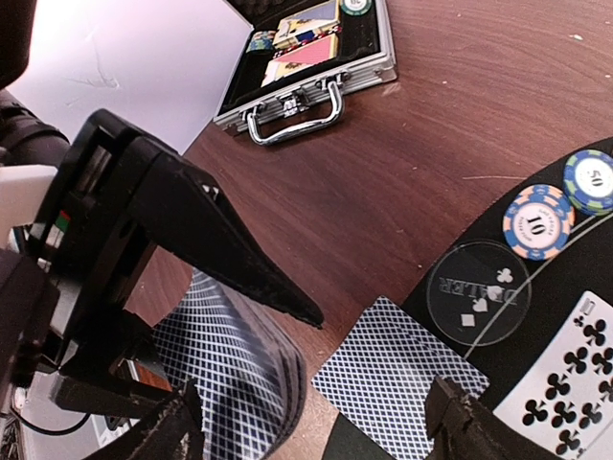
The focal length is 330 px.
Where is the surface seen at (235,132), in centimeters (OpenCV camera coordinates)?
(-8.8, -11.0, 35.9)

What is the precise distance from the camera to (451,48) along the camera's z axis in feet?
0.832

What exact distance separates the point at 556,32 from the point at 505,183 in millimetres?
177

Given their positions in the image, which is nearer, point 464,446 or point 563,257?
point 464,446

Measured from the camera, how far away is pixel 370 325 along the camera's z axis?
191 mm

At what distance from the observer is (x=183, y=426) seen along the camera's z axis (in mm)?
75

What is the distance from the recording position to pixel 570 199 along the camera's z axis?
5.95 inches

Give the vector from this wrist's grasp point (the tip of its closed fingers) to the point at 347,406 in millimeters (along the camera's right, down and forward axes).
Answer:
(20, 52, 81)

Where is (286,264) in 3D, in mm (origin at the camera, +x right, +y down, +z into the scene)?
(-19, 28, 249)

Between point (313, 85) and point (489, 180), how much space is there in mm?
180

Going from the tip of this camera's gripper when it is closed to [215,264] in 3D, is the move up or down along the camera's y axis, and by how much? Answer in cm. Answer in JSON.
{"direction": "up", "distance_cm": 4.4}

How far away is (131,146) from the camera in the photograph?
0.078 metres

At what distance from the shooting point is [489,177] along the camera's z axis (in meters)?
0.191

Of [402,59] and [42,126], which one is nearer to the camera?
[42,126]

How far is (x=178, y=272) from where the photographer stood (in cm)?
31.8

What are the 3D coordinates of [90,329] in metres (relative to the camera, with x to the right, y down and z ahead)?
(-0.093, 0.043, 0.111)

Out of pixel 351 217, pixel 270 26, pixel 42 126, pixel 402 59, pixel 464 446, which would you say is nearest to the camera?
pixel 464 446

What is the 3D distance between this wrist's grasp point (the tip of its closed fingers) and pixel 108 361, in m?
0.080

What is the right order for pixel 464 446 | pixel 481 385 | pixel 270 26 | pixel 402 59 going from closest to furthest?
pixel 464 446 → pixel 481 385 → pixel 402 59 → pixel 270 26

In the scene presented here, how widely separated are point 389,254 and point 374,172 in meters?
0.069

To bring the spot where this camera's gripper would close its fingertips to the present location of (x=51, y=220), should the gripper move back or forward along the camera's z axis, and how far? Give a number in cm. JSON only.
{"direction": "back", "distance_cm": 1.7}

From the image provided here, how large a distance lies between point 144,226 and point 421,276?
0.530 feet

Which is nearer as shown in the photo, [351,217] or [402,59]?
[351,217]

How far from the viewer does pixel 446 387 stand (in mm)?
81

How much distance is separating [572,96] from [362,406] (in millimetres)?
262

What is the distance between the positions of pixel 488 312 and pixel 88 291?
7.18 inches

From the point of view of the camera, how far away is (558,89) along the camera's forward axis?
0.182 m
